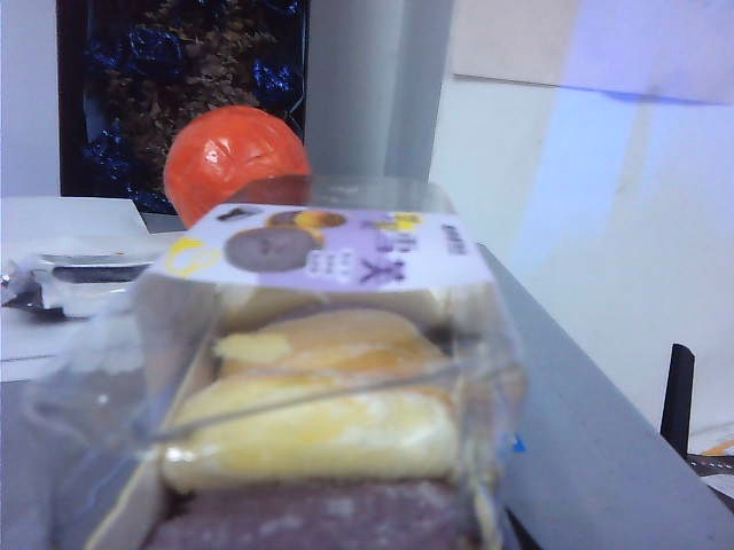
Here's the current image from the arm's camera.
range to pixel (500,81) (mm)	467
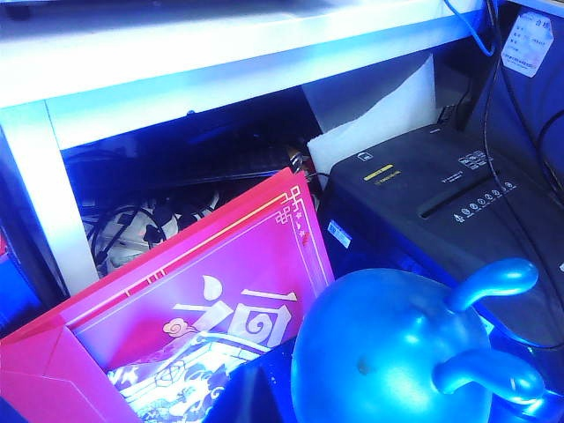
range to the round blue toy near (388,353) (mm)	317
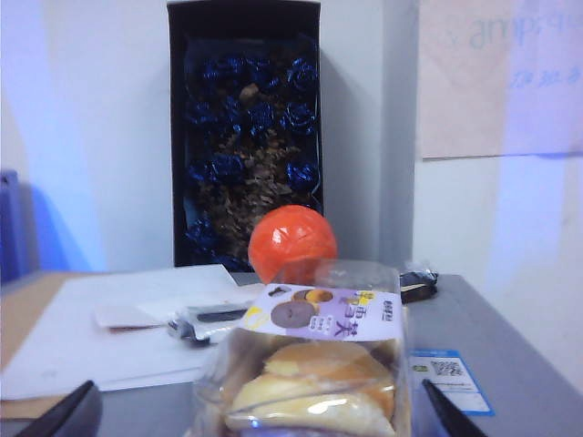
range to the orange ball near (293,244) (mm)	333
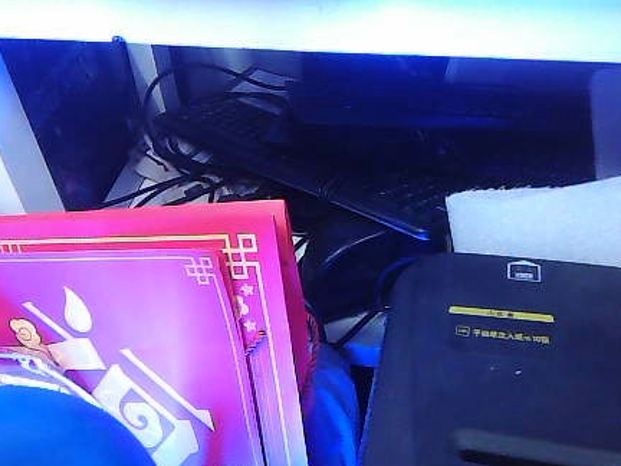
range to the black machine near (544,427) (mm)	377
